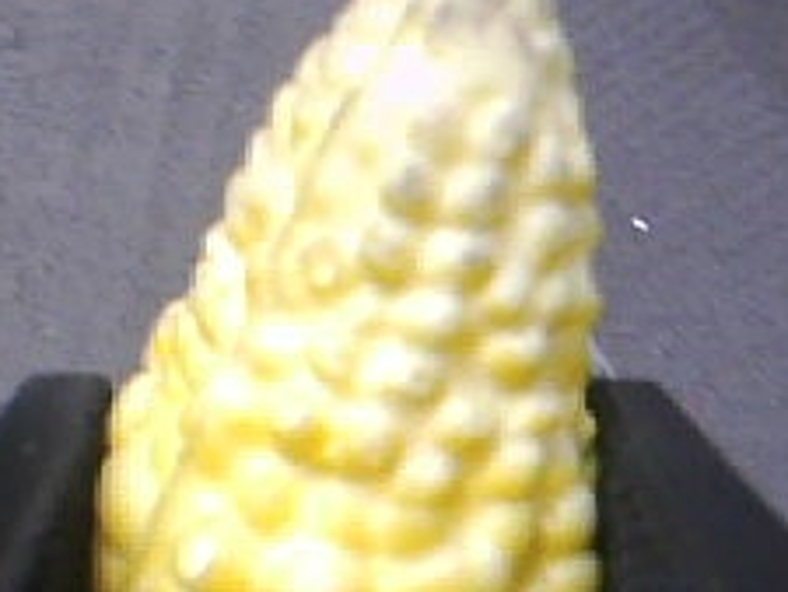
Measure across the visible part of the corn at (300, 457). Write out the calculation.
True span ≈ 2.9 cm
Endpoints: (109, 454), (589, 463)
Apparent span = √((589 - 109)² + (463 - 454)²) = 480 px
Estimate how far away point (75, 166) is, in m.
0.772
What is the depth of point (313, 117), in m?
0.105
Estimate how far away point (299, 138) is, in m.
0.105
